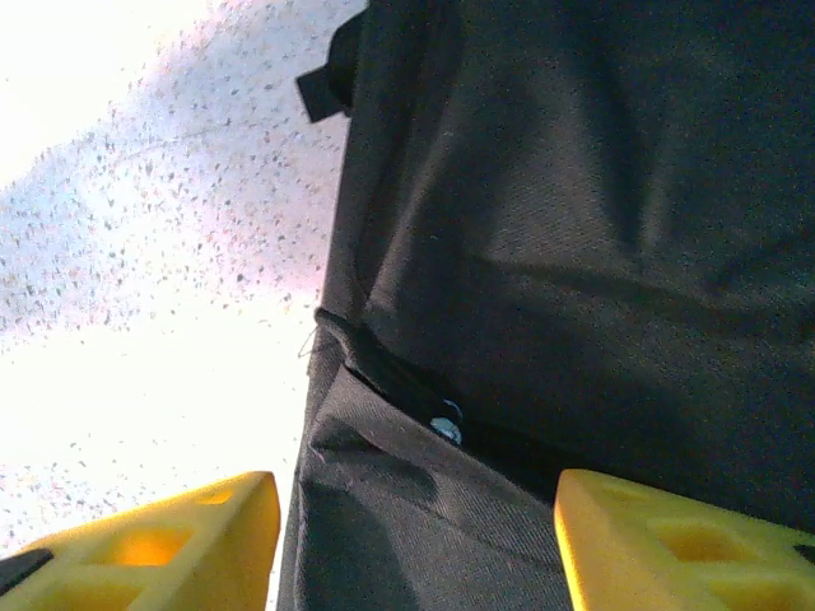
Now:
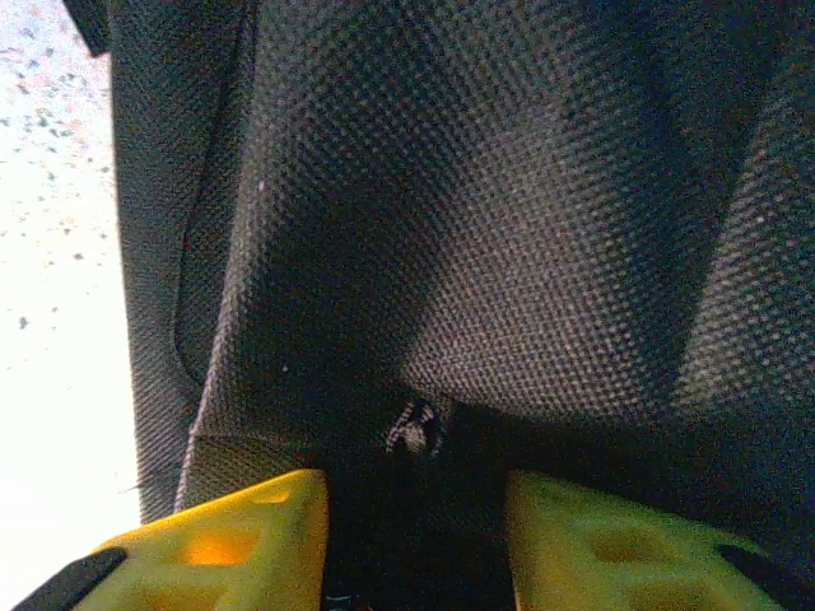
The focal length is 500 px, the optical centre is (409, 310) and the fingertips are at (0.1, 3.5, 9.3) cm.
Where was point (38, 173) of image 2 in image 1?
[266, 187]
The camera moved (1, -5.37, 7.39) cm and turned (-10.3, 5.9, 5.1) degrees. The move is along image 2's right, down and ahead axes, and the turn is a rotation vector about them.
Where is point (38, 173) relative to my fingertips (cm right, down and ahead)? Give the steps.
Same point in image 1: (266, 187)
Lens distortion: small
Without the rotation = (266, 187) rotated by (10.3, -5.9, -5.1) degrees = (181, 97)
Parallax in x = 181 − 38 = 143 px
Pixels from centre = 181 − 409 = -228 px
Depth = (focal length × move right − pixels from centre × move ahead) / parallax = (500 × 1 − (-228) × 7.39) / 143 = (500 − (-1684.92)) / 143 = 2184.92 / 143 = 15.3 cm
Right of the camera = (x − centre x) × depth / focal length = (38 − 409) × 15.3 / 500 = -11.4 cm
Down from the camera = (y − centre y) × depth / focal length = (173 − 310) × 15.3 / 500 = -4.2 cm
Offset = (right, down, depth) − fingertips = (-11.4, -4.2, 15.3) − (0.1, 3.5, 9.3) = (-11.5, -7.7, 6.0) cm
Between the fingers? no
